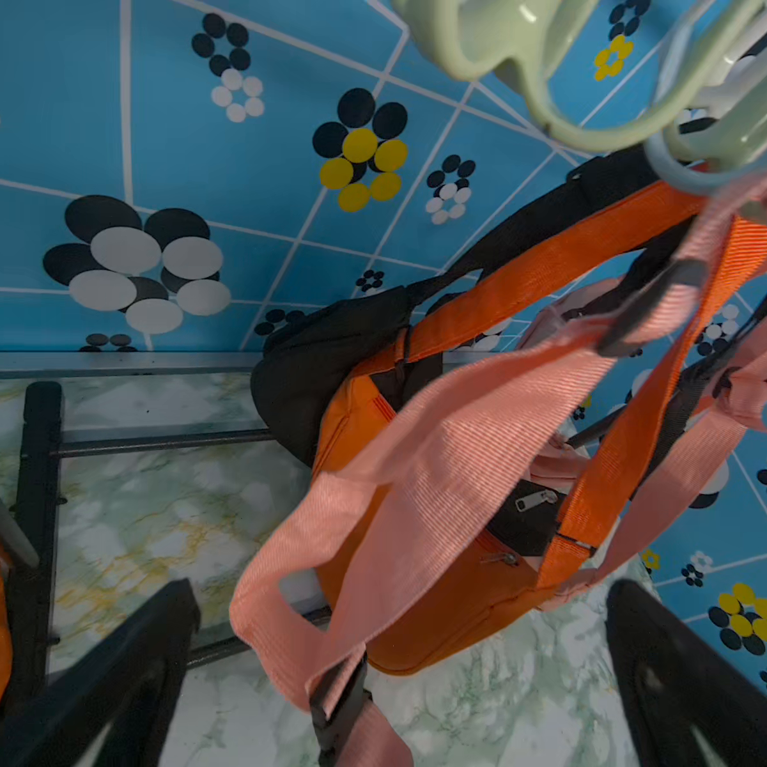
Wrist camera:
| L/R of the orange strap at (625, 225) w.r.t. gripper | Right. |
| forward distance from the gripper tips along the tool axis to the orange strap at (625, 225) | 6.3 inches. |
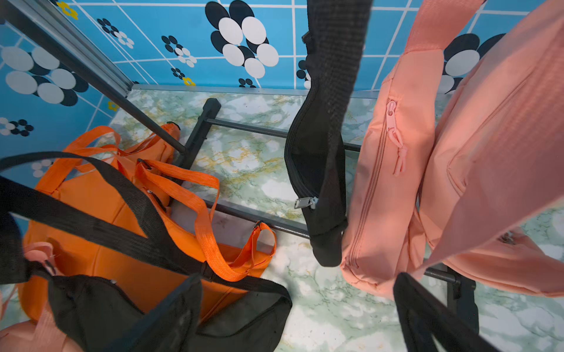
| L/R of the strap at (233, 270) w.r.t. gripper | Left. |
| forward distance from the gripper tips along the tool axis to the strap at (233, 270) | 5.8 inches. |
